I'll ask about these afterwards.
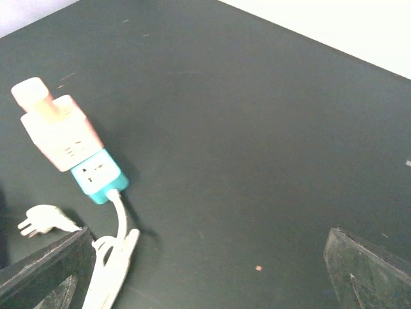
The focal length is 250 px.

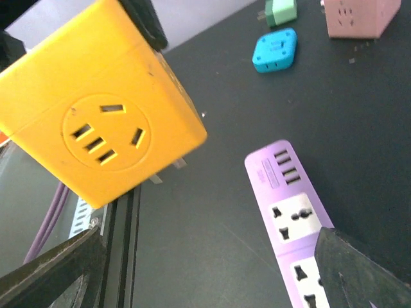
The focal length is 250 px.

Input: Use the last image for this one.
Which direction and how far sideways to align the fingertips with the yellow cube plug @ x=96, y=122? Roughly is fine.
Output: 41mm left.
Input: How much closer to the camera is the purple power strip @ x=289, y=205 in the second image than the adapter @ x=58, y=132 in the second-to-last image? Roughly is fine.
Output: 72mm.
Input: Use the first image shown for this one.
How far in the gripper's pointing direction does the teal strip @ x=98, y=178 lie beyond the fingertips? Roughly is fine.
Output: 187mm.
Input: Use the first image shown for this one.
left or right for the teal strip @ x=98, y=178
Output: Left.
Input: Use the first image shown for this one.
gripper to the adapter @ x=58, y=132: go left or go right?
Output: Left.
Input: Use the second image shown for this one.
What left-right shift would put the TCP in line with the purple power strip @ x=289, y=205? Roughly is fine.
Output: 68mm right.
